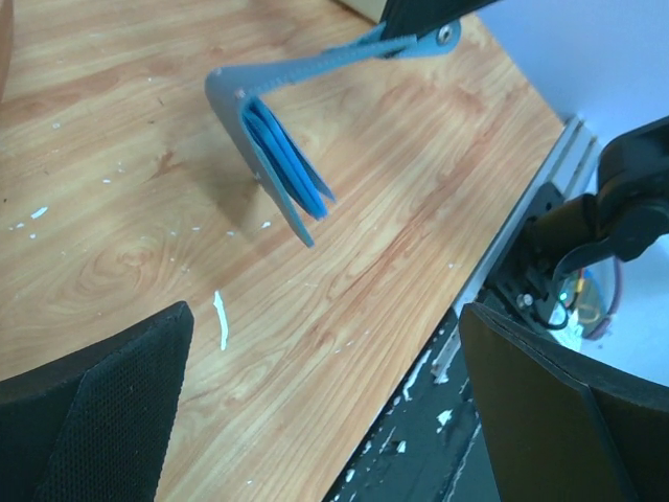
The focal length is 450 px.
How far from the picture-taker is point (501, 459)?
0.372 ft

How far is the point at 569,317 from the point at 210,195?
35.2cm

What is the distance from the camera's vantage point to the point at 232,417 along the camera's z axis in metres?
0.236

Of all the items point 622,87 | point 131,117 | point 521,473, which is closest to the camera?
point 521,473

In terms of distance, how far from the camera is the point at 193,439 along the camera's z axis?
8.72 inches

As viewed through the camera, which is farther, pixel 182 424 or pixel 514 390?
pixel 182 424

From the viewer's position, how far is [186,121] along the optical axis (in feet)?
0.958

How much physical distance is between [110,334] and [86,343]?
11 mm

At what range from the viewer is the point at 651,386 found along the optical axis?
8.2cm

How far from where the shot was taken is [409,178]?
39.0 centimetres

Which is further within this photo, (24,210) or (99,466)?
(24,210)

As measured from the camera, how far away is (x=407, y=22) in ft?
0.744

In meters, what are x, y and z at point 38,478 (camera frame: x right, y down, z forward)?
(-0.047, 0.036, 0.069)

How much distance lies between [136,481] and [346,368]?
0.188 m

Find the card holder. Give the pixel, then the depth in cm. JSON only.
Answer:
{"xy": [282, 157], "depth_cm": 21.9}

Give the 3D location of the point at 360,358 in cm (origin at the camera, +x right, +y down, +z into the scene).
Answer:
(1.6, 6.9, 29.2)

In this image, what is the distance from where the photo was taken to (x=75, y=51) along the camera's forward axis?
0.269 m

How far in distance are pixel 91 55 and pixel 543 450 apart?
0.309m
